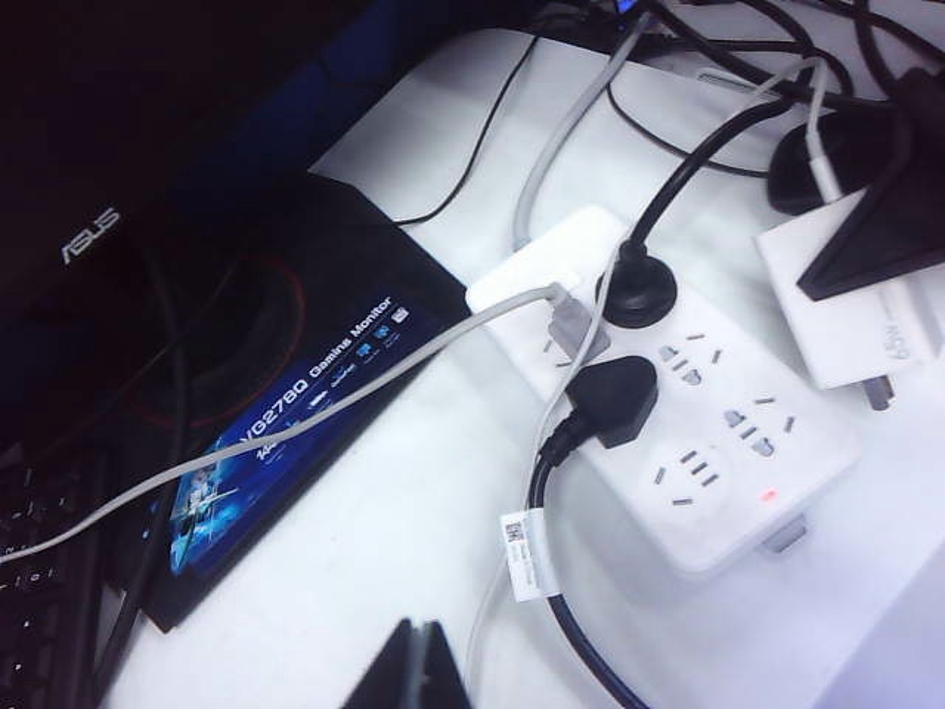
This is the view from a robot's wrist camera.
Question: How far away along the pointing direction is the charger at pixel (855,303) from the gripper fingertips?
Answer: 0.162 m

Question: Give the horizontal offset in the image from the fingertips to the charger at pixel (855,303).
Answer: 0.143 m right

Question: Do I correct left or right to get aligned with the socket at pixel (710,442)?
Answer: right

Question: How far in front of the tool tip does the socket at pixel (710,442) sit along the approach axis, ignoring sideways offset?
Answer: 0.165 m

